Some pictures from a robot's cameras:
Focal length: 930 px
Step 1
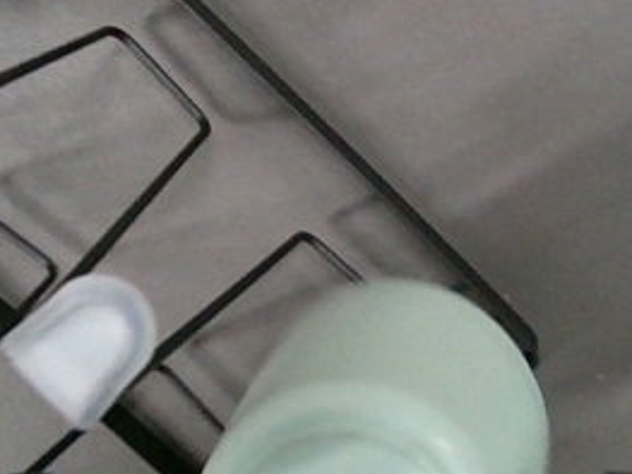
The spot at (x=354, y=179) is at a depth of 30 centimeters.
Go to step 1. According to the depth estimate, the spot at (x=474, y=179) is 30 centimeters from the camera.
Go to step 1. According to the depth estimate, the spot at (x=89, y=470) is 36 centimeters from the camera.
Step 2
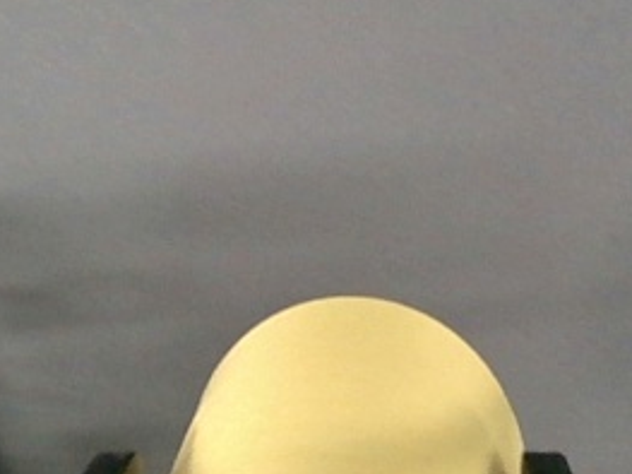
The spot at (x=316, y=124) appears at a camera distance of 34 centimeters.
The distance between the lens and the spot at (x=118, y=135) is 36 centimeters.
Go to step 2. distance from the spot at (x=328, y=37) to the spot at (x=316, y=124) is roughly 3 centimeters
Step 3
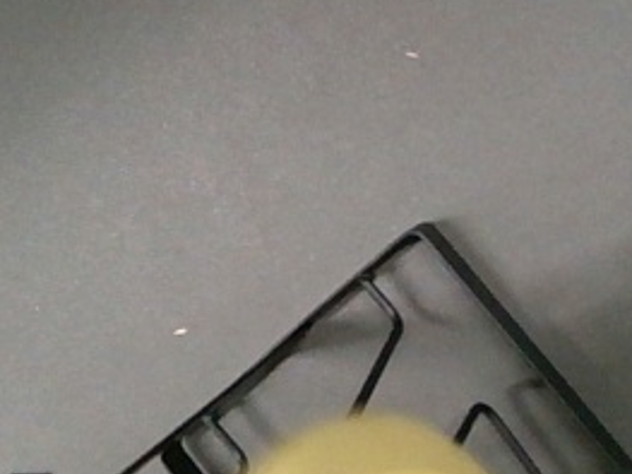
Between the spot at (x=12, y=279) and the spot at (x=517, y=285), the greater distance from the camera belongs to the spot at (x=12, y=279).
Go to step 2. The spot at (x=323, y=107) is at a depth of 33 centimeters.
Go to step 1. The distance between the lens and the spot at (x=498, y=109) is 29 centimeters.
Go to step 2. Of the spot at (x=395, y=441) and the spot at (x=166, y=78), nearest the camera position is the spot at (x=395, y=441).
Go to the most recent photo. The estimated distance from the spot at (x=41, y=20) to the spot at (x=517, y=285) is 19 centimeters.
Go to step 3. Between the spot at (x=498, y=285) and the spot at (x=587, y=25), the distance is 8 centimeters.
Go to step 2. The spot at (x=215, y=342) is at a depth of 37 centimeters.
